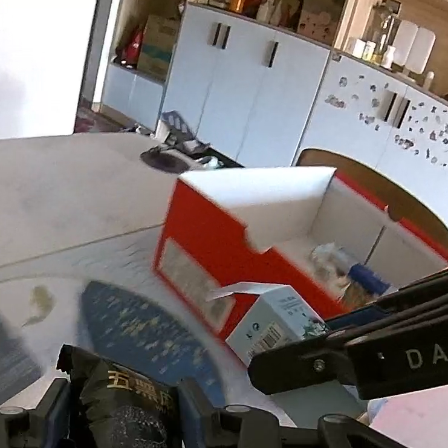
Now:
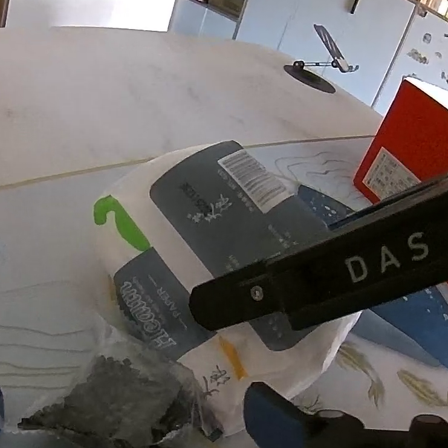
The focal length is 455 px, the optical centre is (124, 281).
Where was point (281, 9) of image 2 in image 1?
[203, 70]
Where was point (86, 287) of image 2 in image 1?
out of view
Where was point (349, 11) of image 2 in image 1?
[267, 65]
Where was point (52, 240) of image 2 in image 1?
out of view
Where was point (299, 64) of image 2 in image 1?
[156, 149]
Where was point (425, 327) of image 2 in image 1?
hidden
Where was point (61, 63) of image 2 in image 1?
out of view
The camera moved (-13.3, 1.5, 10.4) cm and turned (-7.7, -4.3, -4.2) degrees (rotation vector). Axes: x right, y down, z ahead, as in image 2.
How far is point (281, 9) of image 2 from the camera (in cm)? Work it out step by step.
Same point in image 1: (203, 70)
Lens distortion: too large to triangulate
Estimated depth ≈ 207.0 cm
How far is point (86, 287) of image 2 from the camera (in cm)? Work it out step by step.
Same point in image 1: out of view, so can't triangulate
Estimated depth ≈ 21.2 cm
